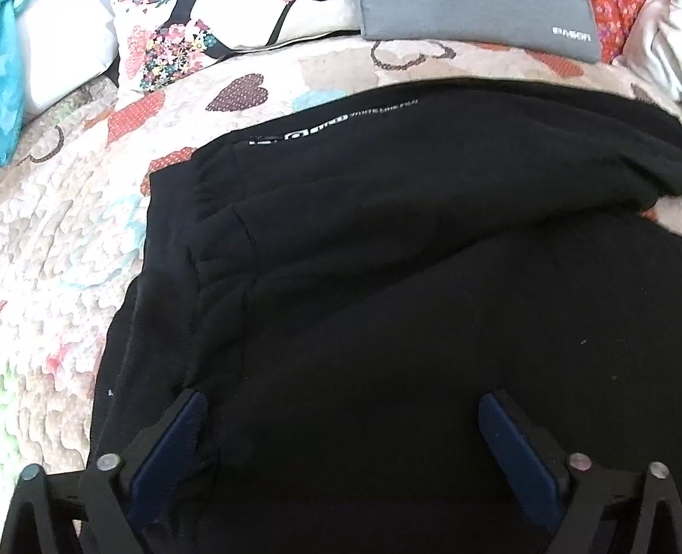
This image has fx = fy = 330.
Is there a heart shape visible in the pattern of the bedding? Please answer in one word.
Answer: Yes
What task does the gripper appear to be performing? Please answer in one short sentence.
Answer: The gripper appears to be handling or folding a black garment on a bed.
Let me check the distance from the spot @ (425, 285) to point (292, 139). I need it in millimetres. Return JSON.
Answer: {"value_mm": 158}
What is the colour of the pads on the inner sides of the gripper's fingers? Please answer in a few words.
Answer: Dark blue
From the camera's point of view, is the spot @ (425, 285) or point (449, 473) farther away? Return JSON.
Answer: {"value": "spot @ (425, 285)"}
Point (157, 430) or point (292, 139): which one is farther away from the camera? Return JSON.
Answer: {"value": "point (292, 139)"}
